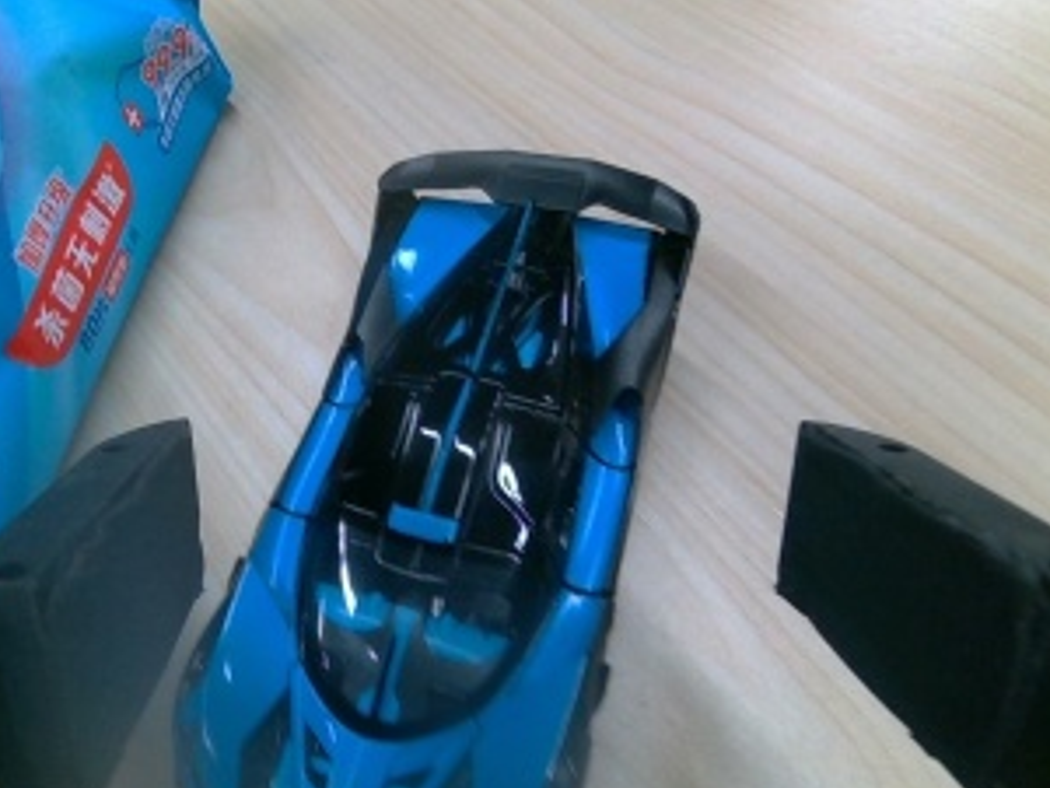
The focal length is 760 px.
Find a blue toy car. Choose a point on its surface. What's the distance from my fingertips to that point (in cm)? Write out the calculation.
Where the fingertips would meet: at (482, 460), depth ≈ 11.2 cm
Blue toy car: at (393, 681), depth ≈ 12.2 cm
Ahead = object depth − fingertip depth = 12.2 − 11.2 = 1.0 cm
Right of the fingertips ≈ -1.3 cm
Down from the fingertips ≈ 3.6 cm
Total distance = √(ahead² + right² + down²) = √(1.0² + (-1.3)² + 3.6²) = 4.0 cm
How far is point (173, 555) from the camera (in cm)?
8.9
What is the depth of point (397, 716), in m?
0.12
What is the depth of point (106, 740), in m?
0.07
